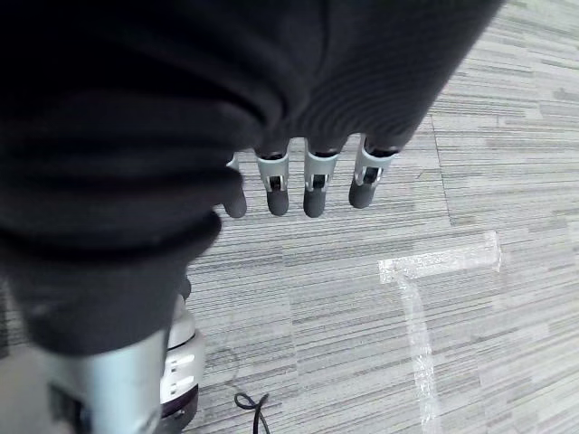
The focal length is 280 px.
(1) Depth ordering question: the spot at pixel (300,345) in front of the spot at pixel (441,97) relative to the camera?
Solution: Yes
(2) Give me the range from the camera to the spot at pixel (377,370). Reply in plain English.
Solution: The depth is 662 mm.
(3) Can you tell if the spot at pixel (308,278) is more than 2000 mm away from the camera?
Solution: No
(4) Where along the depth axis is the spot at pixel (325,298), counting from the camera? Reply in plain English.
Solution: Around 651 mm.
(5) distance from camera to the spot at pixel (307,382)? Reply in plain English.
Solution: It's 620 mm away.
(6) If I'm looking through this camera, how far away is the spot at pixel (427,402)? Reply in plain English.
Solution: Its depth is about 683 mm.
